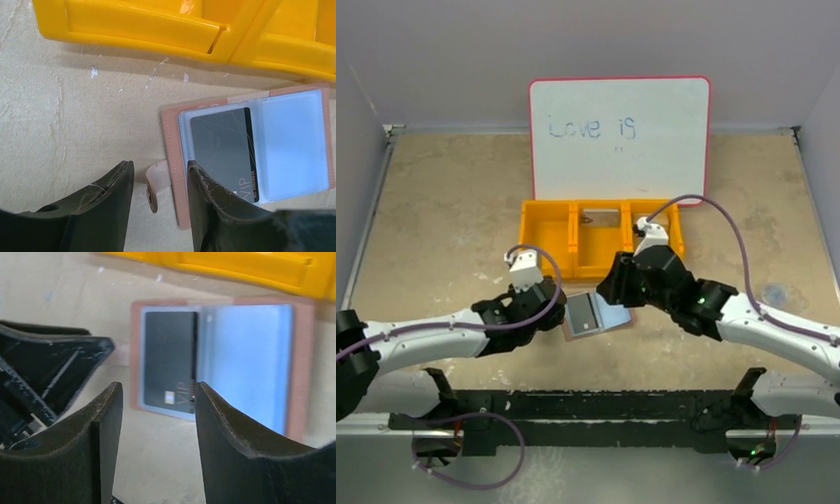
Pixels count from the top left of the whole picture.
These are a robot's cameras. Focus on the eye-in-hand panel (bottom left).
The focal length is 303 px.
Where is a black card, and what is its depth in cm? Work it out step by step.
Position in the image: (170, 359)
Opposite edges: (168, 409), (171, 311)
Apparent span = √((171 − 168)² + (409 − 311)²) = 98 px
True span ≈ 8.8 cm
Depth = focal length × true span ÷ apparent span = 303 × 8.8 ÷ 98 = 27.2 cm
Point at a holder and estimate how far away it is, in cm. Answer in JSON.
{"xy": [250, 359], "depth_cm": 23.0}
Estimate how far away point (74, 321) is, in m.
0.33
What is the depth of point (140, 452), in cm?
29.9
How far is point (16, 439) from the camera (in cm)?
20.3
